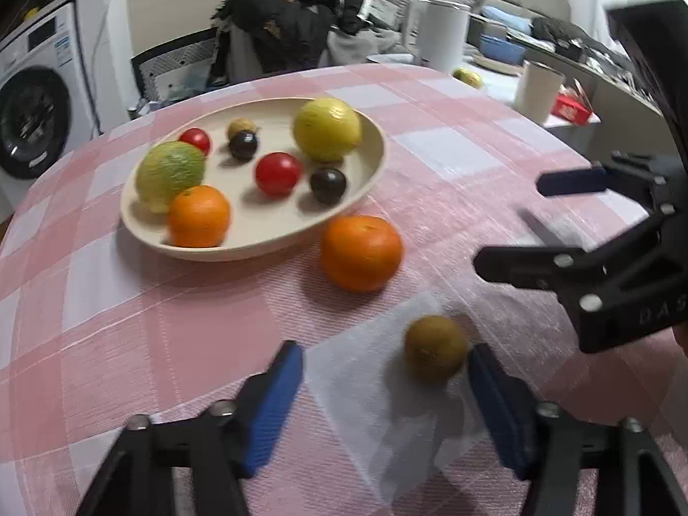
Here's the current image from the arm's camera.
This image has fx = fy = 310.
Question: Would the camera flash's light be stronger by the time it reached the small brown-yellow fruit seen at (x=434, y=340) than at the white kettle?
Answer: Yes

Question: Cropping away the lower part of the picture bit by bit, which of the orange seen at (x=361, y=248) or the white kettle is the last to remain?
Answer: The white kettle

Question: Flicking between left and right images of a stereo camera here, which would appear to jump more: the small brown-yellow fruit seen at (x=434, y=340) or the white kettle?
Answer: The small brown-yellow fruit

